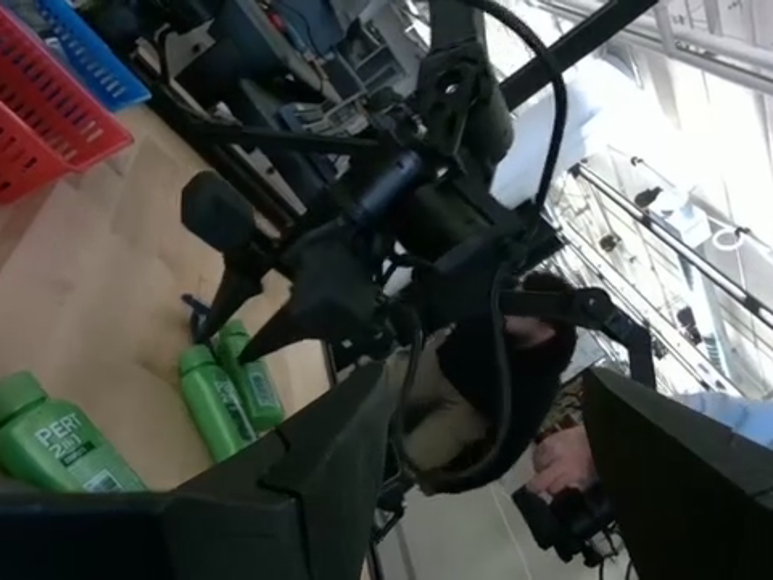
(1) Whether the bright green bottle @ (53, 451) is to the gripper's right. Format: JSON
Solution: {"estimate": false}
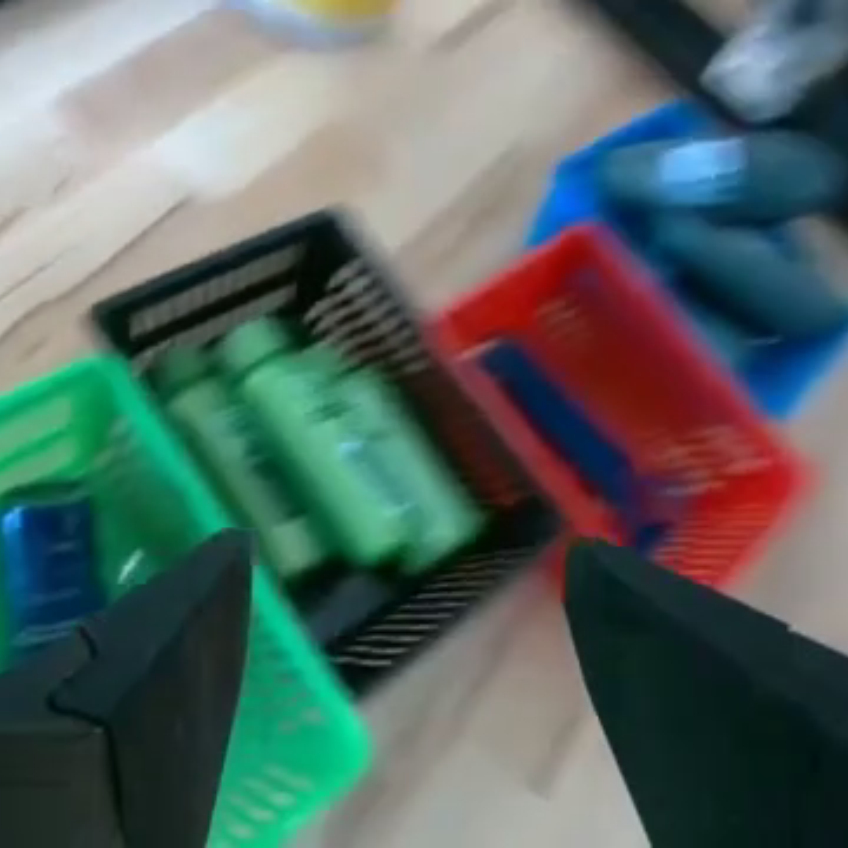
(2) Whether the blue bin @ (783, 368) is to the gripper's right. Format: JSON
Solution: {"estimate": true}
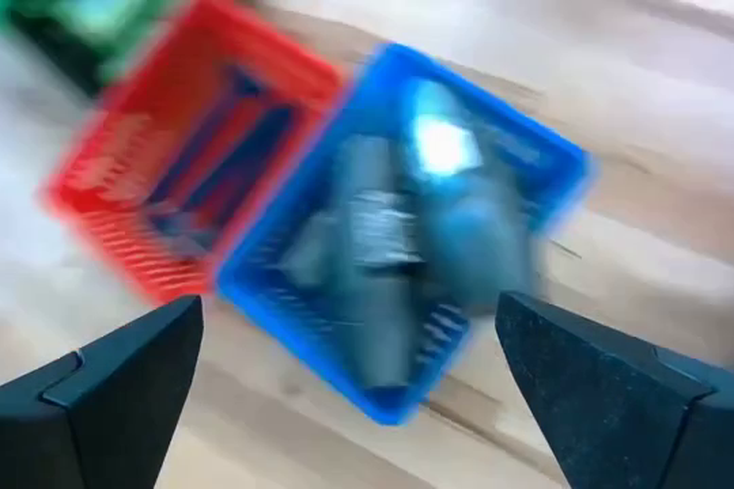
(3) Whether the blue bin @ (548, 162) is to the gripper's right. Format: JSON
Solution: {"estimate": true}
